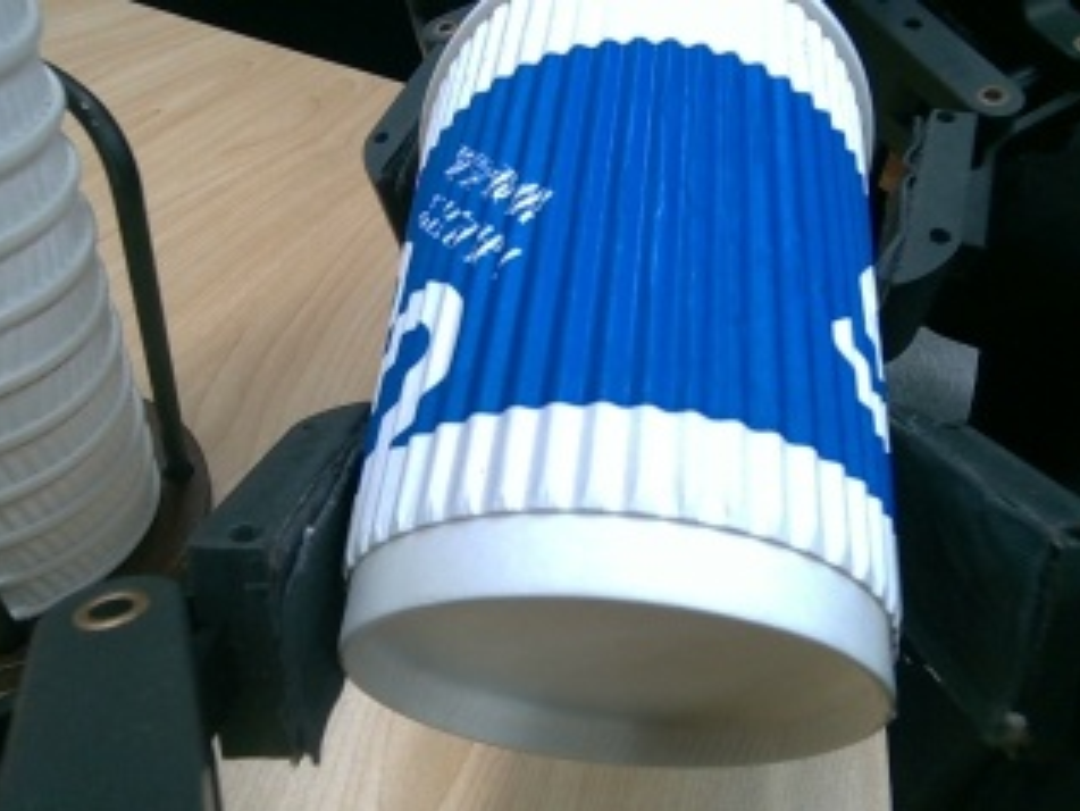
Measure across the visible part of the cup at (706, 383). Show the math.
Actual size ≈ 5.1 cm
Edges: (379, 383), (884, 383)
Size in pixels = 884 - 379 = 505 px
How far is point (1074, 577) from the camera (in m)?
0.07
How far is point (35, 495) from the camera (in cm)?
17.2
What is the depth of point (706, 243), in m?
0.07
